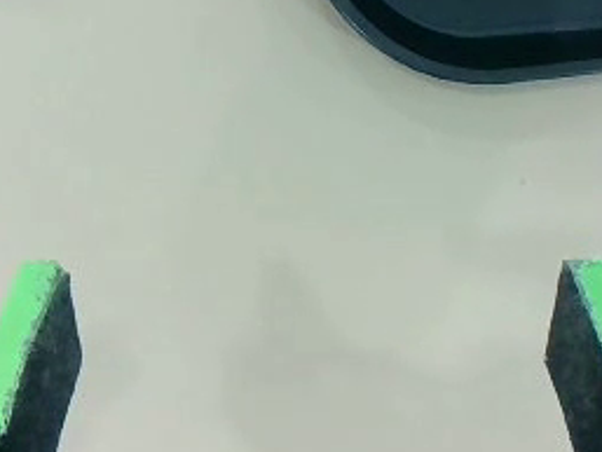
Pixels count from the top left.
depth from camera for the surface at [486, 307]
Give it in m.
Answer: about 0.29 m
Work out whether the surface at [52, 366] or the surface at [392, 420] is the more distant one.
Answer: the surface at [392, 420]
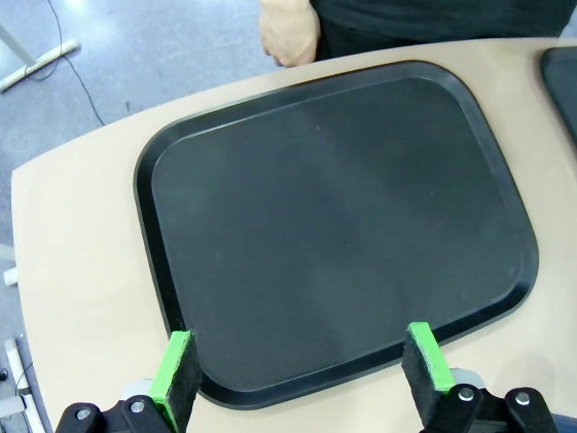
depth from camera for the surface at [26, 61]
Give it in m.
Answer: about 1.29 m
